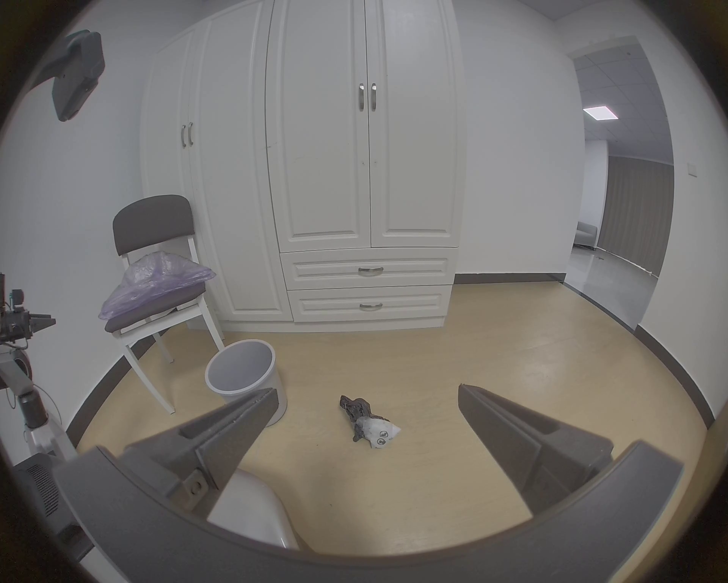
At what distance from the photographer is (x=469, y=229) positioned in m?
1.330

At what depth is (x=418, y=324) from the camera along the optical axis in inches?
39.95

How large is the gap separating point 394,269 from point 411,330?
0.364m

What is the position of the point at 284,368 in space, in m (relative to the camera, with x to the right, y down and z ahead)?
(-0.347, 0.334, 0.798)

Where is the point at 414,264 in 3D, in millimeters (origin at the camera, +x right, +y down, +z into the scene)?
(227, -122, 855)

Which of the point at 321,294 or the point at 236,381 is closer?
the point at 236,381

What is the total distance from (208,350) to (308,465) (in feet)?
2.662

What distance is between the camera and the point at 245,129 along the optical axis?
1.850 ft

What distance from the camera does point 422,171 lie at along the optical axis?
0.678m

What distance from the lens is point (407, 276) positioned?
881 millimetres

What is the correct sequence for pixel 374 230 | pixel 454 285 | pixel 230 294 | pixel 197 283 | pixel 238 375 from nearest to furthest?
1. pixel 197 283
2. pixel 238 375
3. pixel 374 230
4. pixel 230 294
5. pixel 454 285

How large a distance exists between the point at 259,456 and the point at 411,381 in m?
0.605

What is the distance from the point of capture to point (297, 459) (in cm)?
46.2

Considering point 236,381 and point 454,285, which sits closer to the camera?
point 236,381

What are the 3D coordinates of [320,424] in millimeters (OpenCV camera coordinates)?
(-146, 441, 574)

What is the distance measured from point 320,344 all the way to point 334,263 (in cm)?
40.3

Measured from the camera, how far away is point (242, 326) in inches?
39.39

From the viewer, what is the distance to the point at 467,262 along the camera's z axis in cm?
145.3

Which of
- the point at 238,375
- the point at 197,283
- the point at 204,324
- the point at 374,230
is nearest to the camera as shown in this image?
the point at 197,283

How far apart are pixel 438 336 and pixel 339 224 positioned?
722 millimetres

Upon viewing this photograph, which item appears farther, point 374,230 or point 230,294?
point 230,294

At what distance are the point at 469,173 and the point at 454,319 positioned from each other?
3.315 ft

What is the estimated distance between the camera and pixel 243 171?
645 mm
